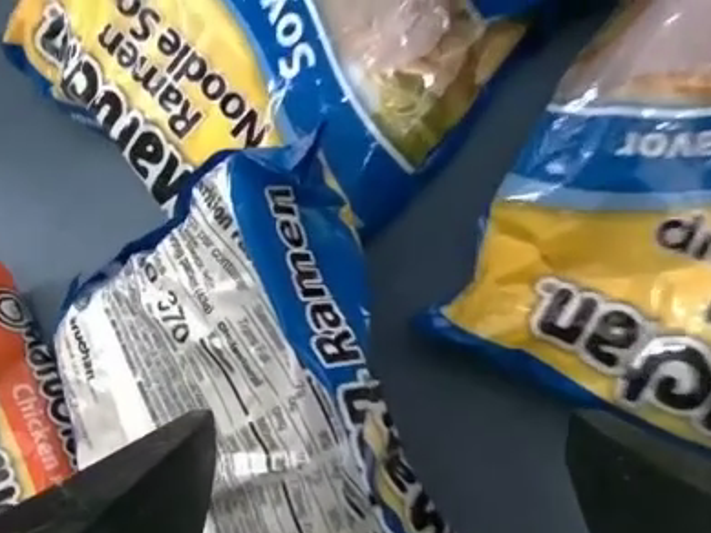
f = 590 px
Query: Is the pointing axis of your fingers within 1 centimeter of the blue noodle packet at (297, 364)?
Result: no
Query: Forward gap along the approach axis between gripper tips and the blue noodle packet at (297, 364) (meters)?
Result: It's 0.012 meters.
